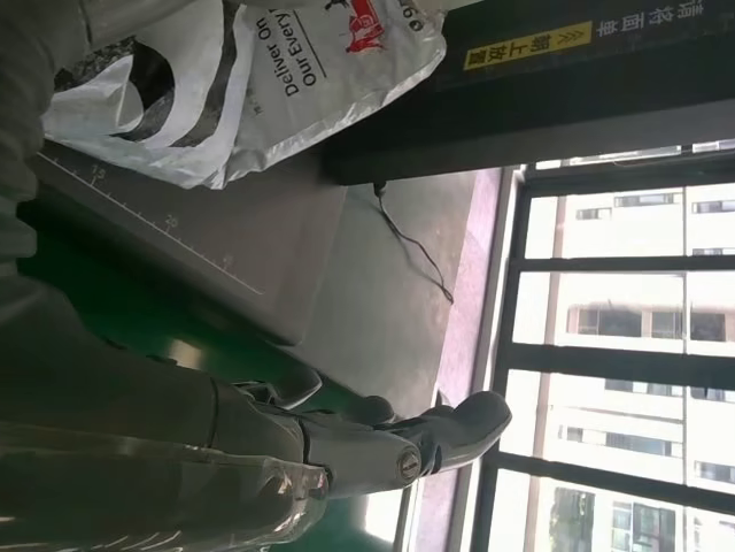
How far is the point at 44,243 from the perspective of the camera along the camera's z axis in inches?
9.78

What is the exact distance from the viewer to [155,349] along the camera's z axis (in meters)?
0.313

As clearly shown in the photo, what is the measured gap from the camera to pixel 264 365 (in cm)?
39.0

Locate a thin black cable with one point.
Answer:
[417,243]

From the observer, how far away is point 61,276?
260 mm
